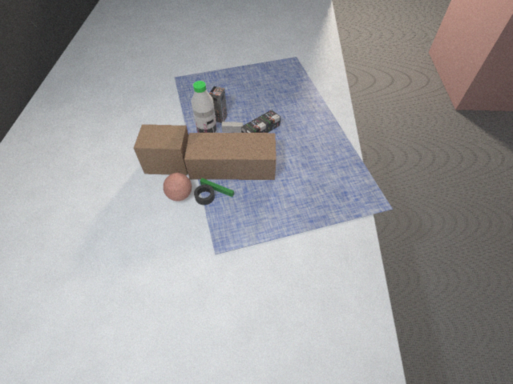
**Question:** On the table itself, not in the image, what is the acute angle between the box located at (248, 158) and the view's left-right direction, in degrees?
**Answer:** 1

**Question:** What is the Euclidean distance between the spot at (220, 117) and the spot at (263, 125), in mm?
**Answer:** 129

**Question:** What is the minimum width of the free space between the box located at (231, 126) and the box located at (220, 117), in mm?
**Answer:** 19

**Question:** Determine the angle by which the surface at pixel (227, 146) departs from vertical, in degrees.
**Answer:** 90

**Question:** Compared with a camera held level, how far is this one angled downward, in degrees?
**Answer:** 54

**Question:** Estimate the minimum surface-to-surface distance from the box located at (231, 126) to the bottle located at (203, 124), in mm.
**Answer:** 14

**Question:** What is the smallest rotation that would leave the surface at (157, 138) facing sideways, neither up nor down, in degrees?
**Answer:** 90

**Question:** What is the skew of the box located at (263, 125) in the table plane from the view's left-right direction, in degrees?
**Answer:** 39

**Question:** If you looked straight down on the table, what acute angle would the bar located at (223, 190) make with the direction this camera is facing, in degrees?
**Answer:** 64

